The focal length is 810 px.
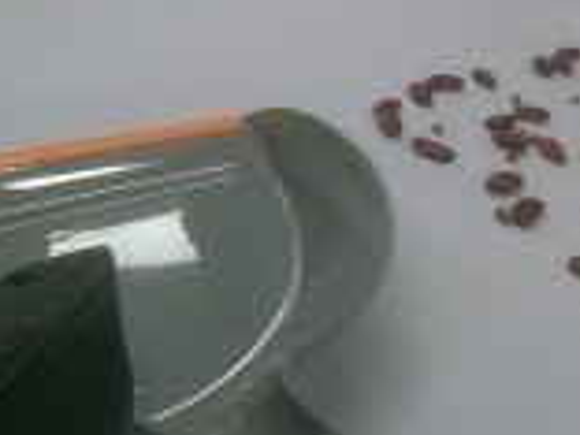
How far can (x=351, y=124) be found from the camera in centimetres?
31.8

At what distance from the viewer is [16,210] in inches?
9.66

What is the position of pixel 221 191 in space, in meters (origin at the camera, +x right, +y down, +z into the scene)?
(-0.020, -0.008, 0.264)

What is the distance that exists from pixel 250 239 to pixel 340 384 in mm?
62

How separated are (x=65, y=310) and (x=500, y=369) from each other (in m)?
0.152

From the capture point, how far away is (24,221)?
24.2cm

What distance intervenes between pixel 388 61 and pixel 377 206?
16.5cm

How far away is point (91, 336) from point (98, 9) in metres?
0.329

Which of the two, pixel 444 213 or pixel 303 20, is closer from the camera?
pixel 444 213

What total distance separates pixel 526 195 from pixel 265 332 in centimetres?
12.3

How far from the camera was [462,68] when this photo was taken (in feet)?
1.239

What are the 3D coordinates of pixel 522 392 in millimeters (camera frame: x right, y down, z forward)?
(60, 45, 202)

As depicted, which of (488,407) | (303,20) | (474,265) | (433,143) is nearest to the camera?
(488,407)

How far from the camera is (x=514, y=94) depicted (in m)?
0.350

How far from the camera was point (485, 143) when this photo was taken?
1.033 feet

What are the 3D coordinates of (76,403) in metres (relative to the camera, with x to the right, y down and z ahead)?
(-0.020, 0.018, 0.081)

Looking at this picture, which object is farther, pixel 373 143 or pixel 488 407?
pixel 373 143

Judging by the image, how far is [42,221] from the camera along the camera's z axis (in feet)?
0.798

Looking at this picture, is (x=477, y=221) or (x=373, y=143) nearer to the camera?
(x=477, y=221)

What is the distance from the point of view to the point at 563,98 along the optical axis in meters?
0.359

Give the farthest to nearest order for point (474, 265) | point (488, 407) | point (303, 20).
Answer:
point (303, 20) > point (474, 265) > point (488, 407)

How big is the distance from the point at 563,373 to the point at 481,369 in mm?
23

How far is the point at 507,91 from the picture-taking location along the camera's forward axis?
36.1 centimetres
